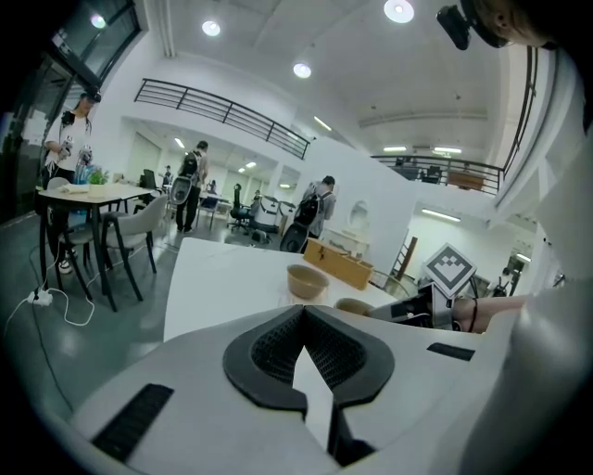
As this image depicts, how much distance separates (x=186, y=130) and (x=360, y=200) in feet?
16.942

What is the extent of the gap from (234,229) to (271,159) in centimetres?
275.1

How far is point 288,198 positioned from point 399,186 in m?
7.100

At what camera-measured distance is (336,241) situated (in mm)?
2827

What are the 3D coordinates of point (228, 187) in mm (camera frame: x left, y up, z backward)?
(4017, 2715, -7095)

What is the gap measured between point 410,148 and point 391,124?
165.2cm

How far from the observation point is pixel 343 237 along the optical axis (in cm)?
273.0

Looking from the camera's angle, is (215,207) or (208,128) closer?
(215,207)

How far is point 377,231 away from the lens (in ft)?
8.523

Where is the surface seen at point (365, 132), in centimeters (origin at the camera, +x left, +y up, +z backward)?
(-335.5, 540.1, -590.1)

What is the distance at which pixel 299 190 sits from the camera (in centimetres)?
463.1

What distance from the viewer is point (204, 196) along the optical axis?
234.8cm

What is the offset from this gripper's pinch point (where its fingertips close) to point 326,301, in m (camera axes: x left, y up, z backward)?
(-0.060, -0.118, -0.235)

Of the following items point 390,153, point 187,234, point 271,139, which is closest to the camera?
point 187,234

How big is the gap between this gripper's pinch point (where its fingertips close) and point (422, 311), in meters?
0.189

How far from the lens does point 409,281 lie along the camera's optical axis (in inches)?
143.57

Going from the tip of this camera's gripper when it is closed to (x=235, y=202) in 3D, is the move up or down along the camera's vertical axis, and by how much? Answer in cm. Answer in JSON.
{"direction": "up", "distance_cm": 88.1}

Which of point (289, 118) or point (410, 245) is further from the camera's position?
point (289, 118)

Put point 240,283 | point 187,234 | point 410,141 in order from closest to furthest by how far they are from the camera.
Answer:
1. point 240,283
2. point 187,234
3. point 410,141

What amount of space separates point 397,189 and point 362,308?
2.969 meters

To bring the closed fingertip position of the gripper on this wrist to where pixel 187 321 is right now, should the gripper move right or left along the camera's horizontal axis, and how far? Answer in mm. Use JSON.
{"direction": "left", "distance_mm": 167}

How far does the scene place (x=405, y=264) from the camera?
3146mm

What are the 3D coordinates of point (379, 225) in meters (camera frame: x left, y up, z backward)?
(-1.570, 0.213, -2.583)

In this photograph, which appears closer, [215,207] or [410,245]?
[215,207]

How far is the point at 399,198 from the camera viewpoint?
91.44 inches

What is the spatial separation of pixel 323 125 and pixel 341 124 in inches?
32.11

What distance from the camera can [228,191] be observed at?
7.155m
